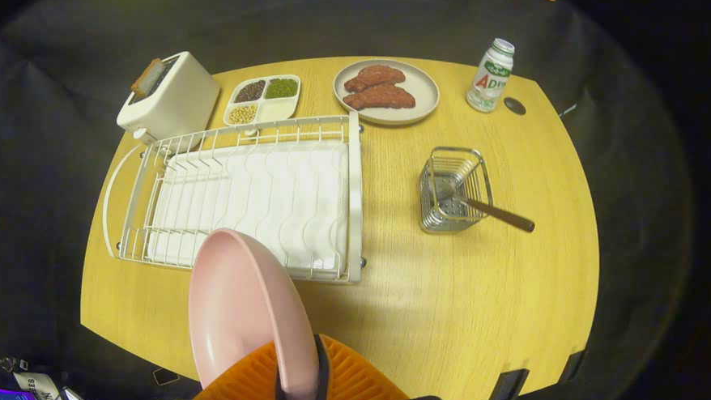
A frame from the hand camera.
(1) Looking at this photo, is the toaster seen at 169,95 farther from the camera than the spot at pixel 398,89?
Solution: no
(2) Is distance camera to the divided tray seen at 263,100 smaller than 39 cm?
Solution: no
(3) What's the range from the camera to the bottle seen at 491,75? No need to be exact.
Solution: 38 cm
(4) How far back from the lens is the spot at pixel 146,321? No need to be exact.
Solution: 32 cm
(5) What depth does the camera see the spoon seen at 495,214 at? No need to be exact.
Solution: 27 cm
(6) Answer this for the image: the spot at pixel 204,355 closer to the camera than the spot at pixel 193,177?
Solution: yes
(7) Give the depth of the spot at pixel 427,121 relative to the camera. No need to be exact.
Solution: 48 cm
(8) What is the true 3D distance from the spot at pixel 121,359 to the toaster seen at 169,95? No need to be exact.
Solution: 92 cm
